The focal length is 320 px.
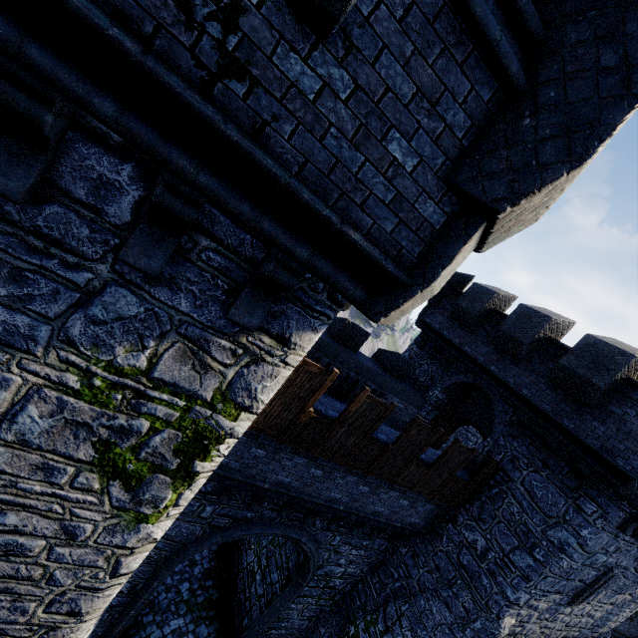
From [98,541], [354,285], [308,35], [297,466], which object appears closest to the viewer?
[308,35]

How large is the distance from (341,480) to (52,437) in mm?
7531

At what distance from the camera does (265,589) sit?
1272cm

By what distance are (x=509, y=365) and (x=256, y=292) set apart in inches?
458

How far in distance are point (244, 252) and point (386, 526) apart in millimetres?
11312

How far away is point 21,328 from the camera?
9.11 feet

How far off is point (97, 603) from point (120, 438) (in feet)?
10.1

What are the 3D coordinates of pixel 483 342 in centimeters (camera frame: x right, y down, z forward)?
(670, 95, 1295)

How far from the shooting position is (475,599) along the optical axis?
31.3ft

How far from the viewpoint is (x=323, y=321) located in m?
3.63

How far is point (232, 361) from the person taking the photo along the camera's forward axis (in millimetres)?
3453

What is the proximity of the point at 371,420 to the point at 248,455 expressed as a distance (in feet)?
10.3

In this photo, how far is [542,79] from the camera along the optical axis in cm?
248

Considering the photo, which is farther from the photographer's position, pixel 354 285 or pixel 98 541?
pixel 98 541

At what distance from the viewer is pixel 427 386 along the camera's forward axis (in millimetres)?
14625

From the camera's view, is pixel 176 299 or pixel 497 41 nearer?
pixel 497 41

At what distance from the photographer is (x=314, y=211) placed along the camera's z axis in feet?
8.20

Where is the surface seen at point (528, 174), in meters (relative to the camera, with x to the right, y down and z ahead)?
(1.63, -1.12, 2.48)

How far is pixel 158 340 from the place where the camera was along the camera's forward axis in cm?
314

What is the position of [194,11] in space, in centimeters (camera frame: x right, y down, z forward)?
(-73, -182, 188)

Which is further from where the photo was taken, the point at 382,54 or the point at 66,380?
the point at 66,380

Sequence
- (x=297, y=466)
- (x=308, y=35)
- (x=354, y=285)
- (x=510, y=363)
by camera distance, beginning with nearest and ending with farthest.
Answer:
(x=308, y=35) < (x=354, y=285) < (x=297, y=466) < (x=510, y=363)

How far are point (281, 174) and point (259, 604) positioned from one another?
53.0 ft
